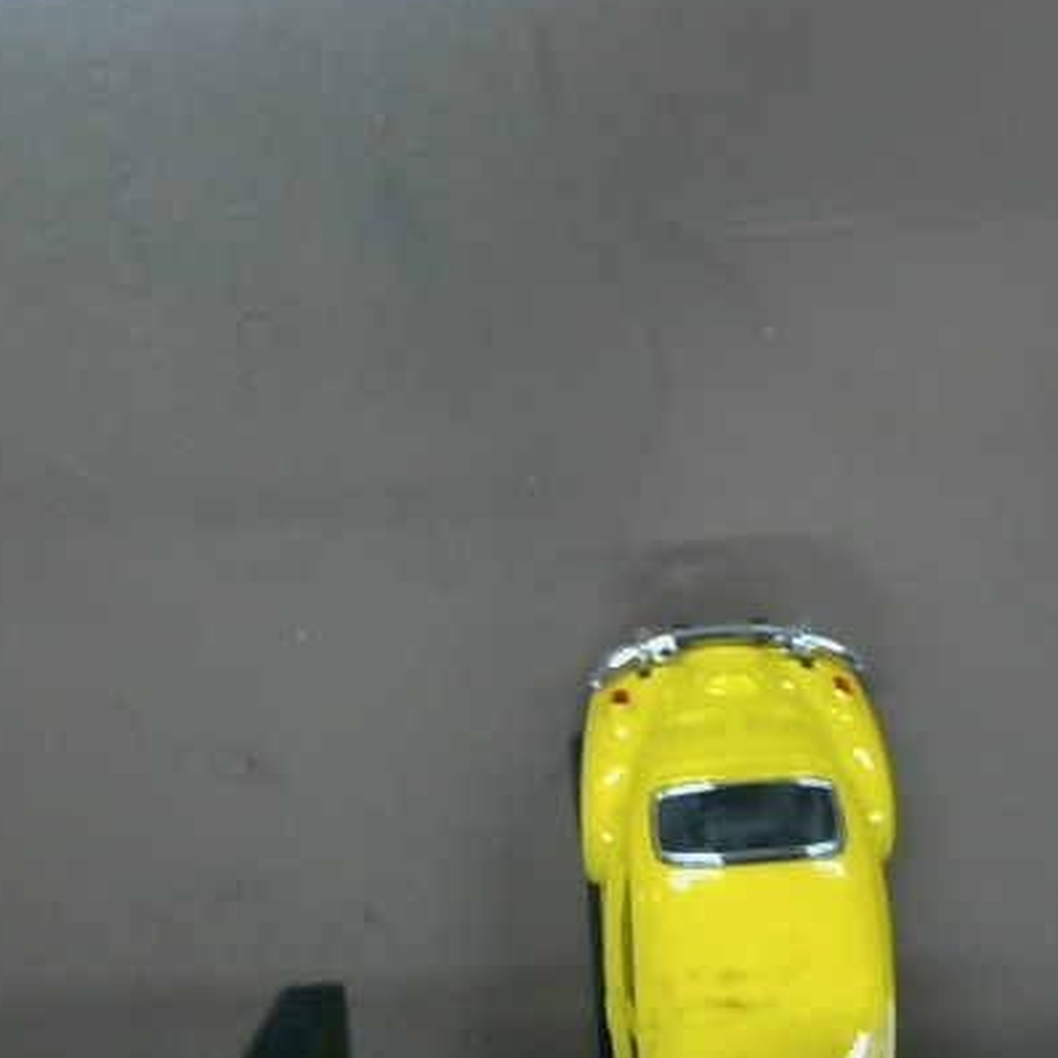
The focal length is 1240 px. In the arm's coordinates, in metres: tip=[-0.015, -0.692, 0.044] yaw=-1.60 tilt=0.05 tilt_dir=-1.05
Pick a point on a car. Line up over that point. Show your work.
Car: pixel (740, 990)
Where the gripper would land: (713, 997)
Error right in the image ≈ 0.004 m
Error up in the image ≈ 0.001 m
Image right, in the arm's axes = (cos(yaw), sin(yaw)) = (cos(-1.60), sin(-1.60)) = (-0.029, -1.000)
Image up, in the arm's axes = (-sin(yaw), cos(yaw)) = (1.000, -0.029)
Move = error right × image right + error up × image up = 0.004 × (-0.029, -1.000) + 0.001 × (1.000, -0.029) = (0.001, -0.004) m
Target = tip + move = (-0.015, -0.692) + (0.001, -0.004) = (-0.014, -0.696) m
Length of the move = √(0.001² + (-0.004)²) = 0.004 m
Lined up to begin with (within 0.02 m)? 0.004 < 0.02, so yes
